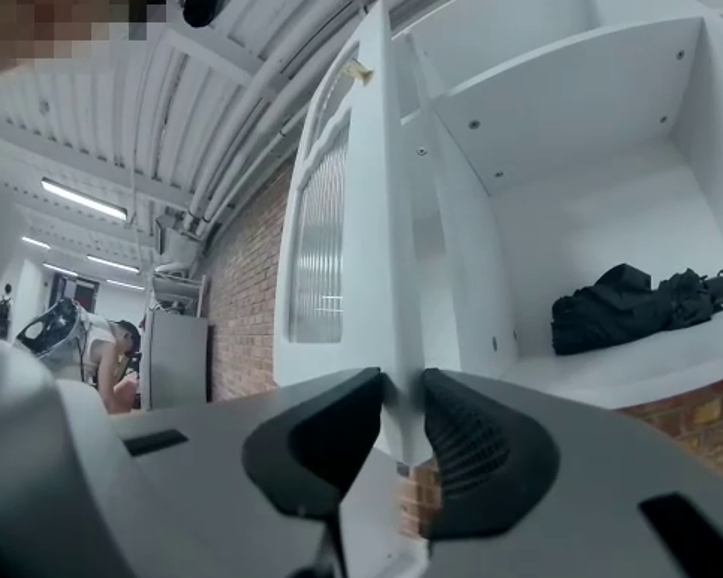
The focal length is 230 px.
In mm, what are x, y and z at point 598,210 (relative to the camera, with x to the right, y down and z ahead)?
(369, -114, 227)

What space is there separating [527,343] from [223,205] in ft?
7.782

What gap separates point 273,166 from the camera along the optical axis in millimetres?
1586

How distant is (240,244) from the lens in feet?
5.855

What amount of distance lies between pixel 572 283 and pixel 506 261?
115 millimetres

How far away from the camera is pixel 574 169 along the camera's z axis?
0.251 meters

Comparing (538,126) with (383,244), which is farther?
(538,126)

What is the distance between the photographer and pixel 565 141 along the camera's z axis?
211mm

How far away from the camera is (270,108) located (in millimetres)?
1050

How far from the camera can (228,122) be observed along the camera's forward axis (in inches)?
43.66

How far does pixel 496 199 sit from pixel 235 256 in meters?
1.964

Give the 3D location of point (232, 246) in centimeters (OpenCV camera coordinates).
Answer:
(-119.2, -36.0, 198.3)

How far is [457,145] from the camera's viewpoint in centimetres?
25.8

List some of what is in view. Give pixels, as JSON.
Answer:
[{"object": "open cabinet", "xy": [621, 135]}, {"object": "cabinet door", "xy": [315, 225]}]

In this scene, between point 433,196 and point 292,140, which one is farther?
point 292,140

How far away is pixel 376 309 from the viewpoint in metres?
0.129

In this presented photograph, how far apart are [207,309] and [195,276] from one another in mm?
1497

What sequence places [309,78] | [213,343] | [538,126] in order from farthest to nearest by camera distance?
[213,343]
[309,78]
[538,126]
